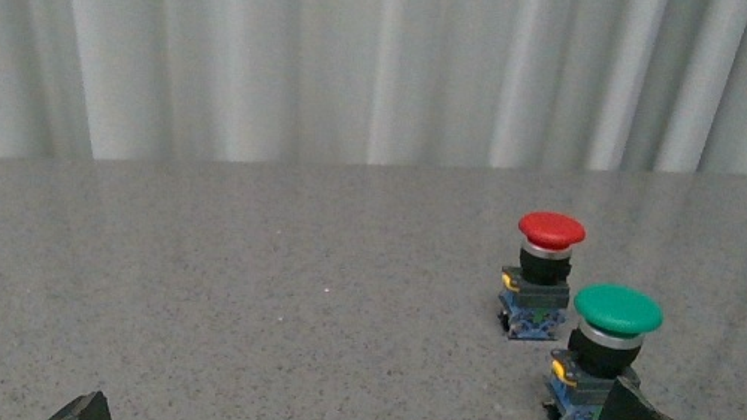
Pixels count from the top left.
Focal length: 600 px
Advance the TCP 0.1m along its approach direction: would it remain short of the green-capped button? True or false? True
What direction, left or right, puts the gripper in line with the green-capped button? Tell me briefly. Going by the photo, right.
